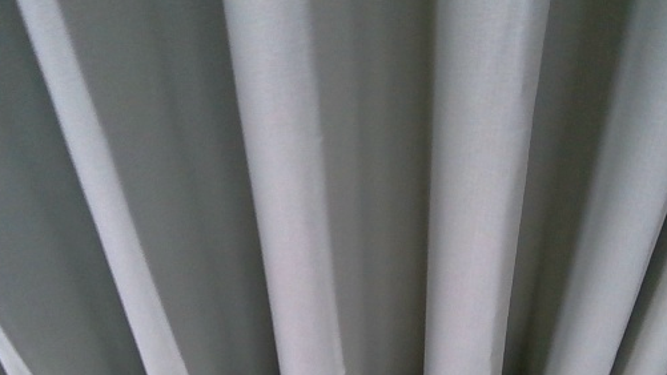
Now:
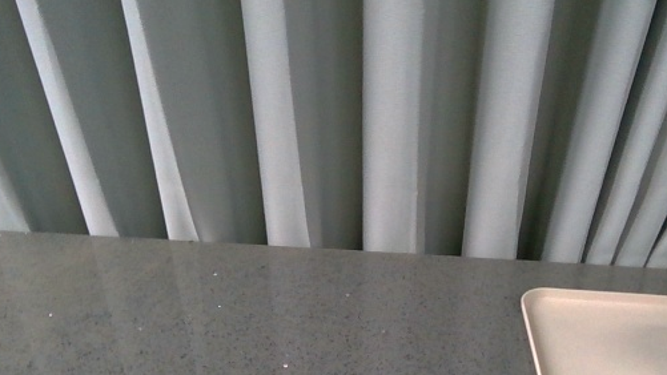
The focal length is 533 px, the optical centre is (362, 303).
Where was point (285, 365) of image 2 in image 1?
out of view
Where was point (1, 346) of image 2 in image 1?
out of view
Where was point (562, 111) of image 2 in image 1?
[552, 255]
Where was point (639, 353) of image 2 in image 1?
out of view
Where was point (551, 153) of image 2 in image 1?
[539, 306]
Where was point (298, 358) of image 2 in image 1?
out of view
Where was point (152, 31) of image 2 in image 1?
out of view
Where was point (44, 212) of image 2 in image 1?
out of view
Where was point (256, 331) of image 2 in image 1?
out of view
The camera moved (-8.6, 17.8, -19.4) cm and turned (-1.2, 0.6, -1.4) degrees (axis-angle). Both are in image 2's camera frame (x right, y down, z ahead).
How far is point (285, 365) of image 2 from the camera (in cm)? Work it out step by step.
Same point in image 1: out of view, so can't triangulate
Estimated depth: about 49.1 cm
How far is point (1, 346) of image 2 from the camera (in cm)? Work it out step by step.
Same point in image 1: out of view, so can't triangulate
Estimated depth: about 51.2 cm
